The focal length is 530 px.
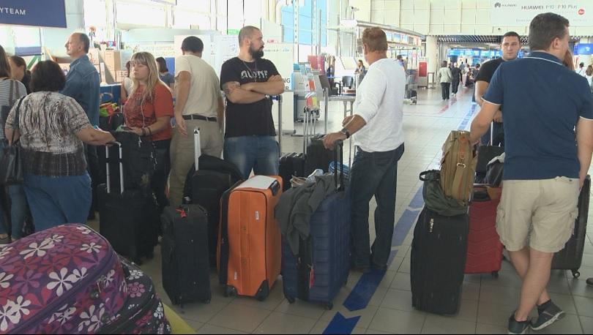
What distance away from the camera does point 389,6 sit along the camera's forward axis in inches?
933

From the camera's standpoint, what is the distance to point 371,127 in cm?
306

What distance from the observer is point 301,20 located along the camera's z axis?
65.3 feet

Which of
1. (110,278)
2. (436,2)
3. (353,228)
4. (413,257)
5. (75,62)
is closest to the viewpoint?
(110,278)

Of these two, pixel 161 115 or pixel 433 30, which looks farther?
pixel 433 30

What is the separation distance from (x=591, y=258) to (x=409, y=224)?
1.30 m

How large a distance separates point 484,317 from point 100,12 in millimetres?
10892

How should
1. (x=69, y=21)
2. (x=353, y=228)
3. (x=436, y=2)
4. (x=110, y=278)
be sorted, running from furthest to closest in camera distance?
(x=436, y=2) → (x=69, y=21) → (x=353, y=228) → (x=110, y=278)

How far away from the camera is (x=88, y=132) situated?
309 centimetres

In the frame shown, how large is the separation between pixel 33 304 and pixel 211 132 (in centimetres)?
182

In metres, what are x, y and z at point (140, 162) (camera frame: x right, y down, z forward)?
(-1.00, -0.03, 3.37)

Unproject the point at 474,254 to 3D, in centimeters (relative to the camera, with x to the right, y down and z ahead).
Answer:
(103, 51, 305)

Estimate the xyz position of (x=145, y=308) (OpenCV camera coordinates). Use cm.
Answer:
(-66, 62, 231)

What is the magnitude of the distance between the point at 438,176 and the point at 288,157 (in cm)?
135

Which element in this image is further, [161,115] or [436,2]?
[436,2]

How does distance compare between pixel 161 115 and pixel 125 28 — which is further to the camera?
pixel 125 28

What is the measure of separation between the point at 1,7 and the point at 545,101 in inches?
198

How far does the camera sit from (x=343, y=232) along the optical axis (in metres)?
2.92

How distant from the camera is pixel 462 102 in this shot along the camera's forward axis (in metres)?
17.6

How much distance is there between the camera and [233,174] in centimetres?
316

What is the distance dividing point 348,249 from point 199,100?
1.49 m

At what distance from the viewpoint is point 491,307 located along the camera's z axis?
8.97 ft

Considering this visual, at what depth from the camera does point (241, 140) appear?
11.3 ft
